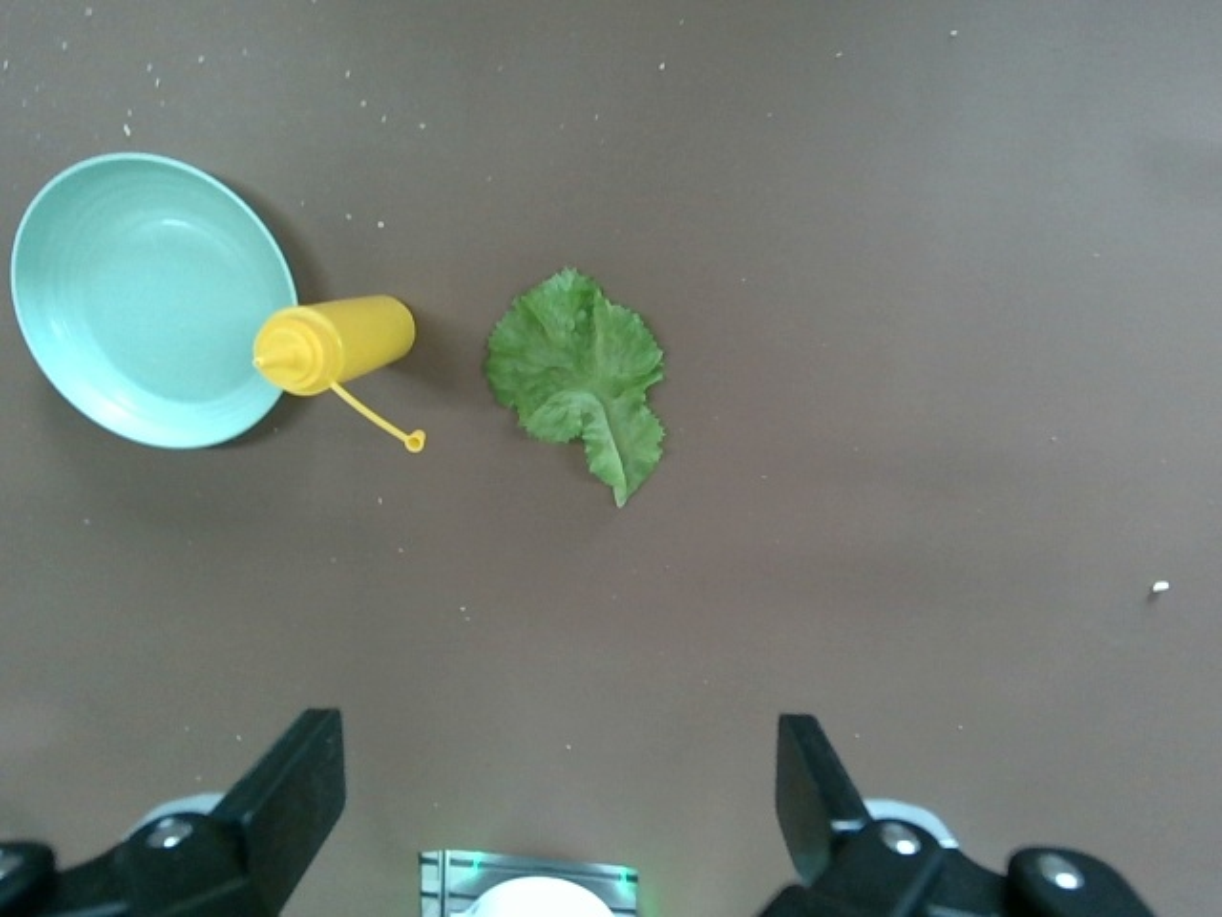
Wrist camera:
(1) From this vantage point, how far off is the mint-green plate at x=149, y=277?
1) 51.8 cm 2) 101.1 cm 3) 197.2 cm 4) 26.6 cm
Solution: 1
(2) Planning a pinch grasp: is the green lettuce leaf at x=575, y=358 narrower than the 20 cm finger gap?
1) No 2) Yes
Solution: 2
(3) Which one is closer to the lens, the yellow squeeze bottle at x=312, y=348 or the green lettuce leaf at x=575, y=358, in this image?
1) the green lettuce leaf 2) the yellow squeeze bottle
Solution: 2
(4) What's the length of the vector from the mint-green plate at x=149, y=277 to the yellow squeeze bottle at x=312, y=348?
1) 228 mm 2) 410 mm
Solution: 1
